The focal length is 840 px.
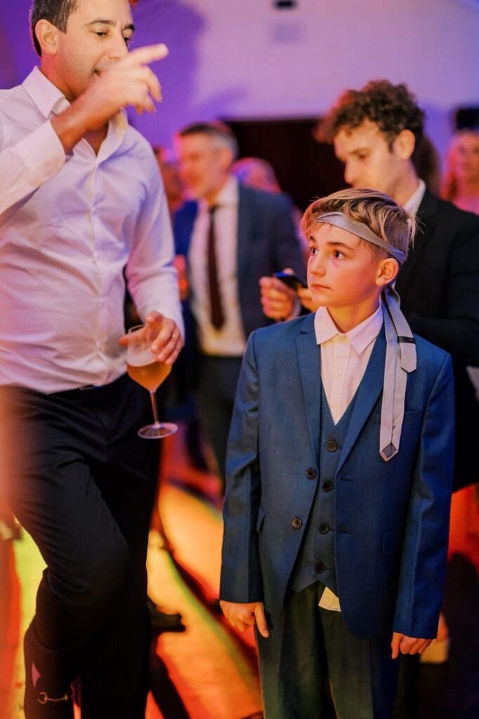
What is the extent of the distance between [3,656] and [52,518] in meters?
1.06

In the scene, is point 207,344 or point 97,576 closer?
point 97,576

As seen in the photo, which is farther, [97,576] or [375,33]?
[375,33]

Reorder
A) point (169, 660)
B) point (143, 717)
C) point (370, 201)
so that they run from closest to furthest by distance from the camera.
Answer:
point (370, 201), point (143, 717), point (169, 660)

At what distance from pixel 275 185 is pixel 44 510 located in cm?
460

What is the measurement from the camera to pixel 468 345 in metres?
2.37

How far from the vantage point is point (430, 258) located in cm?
244

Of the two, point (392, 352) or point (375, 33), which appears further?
point (375, 33)

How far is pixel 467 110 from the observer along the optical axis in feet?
23.9

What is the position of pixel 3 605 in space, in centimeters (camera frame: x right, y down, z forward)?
(-90, 94, 319)

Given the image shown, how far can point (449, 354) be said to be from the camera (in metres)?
1.95

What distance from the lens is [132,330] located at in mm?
2357

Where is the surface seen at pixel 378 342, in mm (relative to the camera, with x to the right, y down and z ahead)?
(323, -38, 1955)

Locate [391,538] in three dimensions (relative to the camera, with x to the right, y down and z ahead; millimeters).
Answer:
(350, 411, 1929)

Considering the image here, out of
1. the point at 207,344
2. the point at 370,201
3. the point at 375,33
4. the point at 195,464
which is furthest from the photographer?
the point at 375,33

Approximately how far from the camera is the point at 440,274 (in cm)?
244

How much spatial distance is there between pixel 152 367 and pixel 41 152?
2.22 feet

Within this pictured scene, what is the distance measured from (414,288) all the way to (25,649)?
1.48 metres

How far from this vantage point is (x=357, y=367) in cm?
195

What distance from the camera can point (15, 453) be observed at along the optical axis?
2.09m

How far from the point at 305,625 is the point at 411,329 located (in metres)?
0.84

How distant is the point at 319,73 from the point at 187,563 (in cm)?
503

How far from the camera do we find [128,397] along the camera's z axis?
2396 mm
